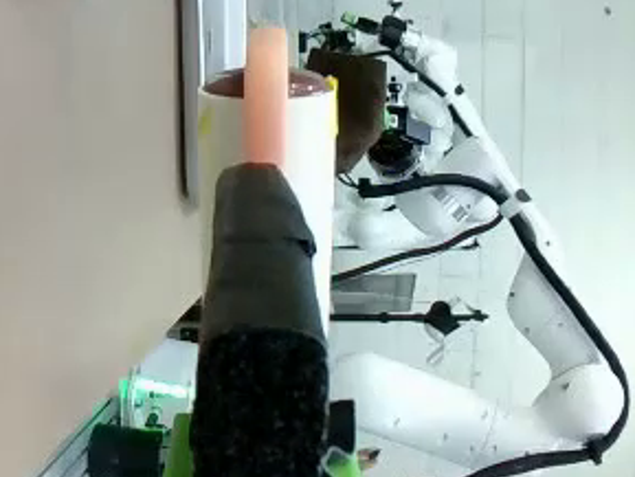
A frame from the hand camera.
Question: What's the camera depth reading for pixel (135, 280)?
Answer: 712 millimeters

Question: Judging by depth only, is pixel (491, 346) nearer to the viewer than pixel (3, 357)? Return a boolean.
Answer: false

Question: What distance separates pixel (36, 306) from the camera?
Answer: 498 millimeters

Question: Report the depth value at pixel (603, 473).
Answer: 4258 millimeters

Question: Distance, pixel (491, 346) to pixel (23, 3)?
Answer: 3895 millimeters

